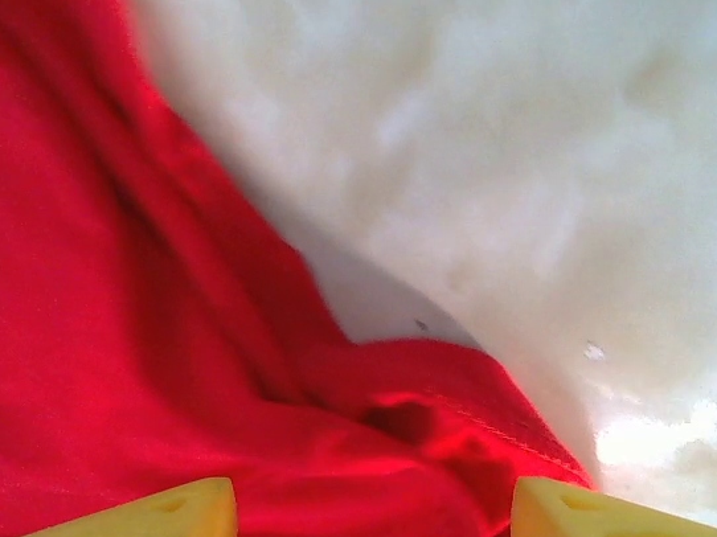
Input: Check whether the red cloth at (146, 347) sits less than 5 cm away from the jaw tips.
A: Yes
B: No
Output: B
